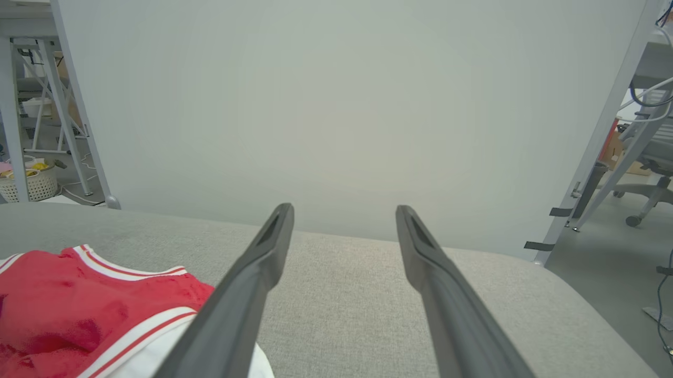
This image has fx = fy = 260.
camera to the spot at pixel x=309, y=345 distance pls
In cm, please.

24.2

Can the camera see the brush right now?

no

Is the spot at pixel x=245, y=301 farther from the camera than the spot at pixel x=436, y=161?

no

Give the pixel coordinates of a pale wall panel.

x=336, y=105

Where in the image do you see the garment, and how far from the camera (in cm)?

x=79, y=310, 18.7 centimetres

